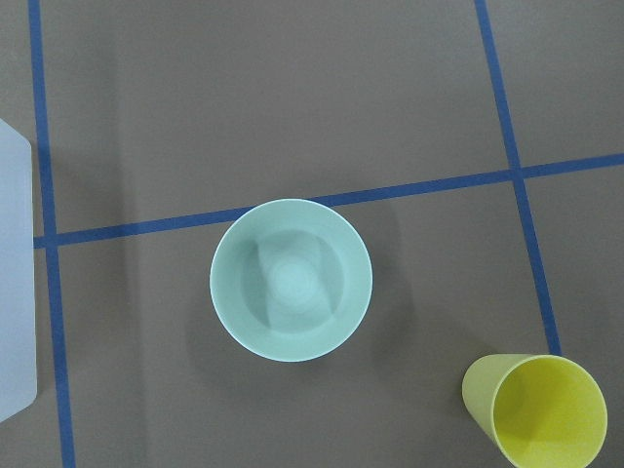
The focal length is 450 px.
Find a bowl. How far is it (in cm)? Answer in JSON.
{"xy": [291, 272], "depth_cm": 37.1}
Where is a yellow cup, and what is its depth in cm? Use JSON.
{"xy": [538, 405], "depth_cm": 34.4}
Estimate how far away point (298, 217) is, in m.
0.360
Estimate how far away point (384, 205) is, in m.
0.383
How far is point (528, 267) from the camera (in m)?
0.379
